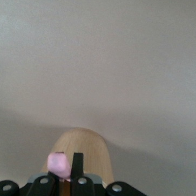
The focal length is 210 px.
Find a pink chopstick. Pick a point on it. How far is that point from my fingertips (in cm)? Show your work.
Where the fingertips would meet: pixel (69, 165), depth ≈ 16.4 cm
Pink chopstick: pixel (58, 163), depth ≈ 13.9 cm
Ahead = object depth - fingertip depth = 13.9 - 16.4 = -2.5 cm
Right of the fingertips ≈ -0.6 cm
Down from the fingertips ≈ -1.1 cm
Distance = √(ahead² + right² + down²) = √((-2.5)² + (-0.6)² + (-1.1)²) = 2.8 cm
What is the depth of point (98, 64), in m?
0.28
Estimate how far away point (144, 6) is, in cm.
27.4
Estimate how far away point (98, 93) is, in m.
0.29
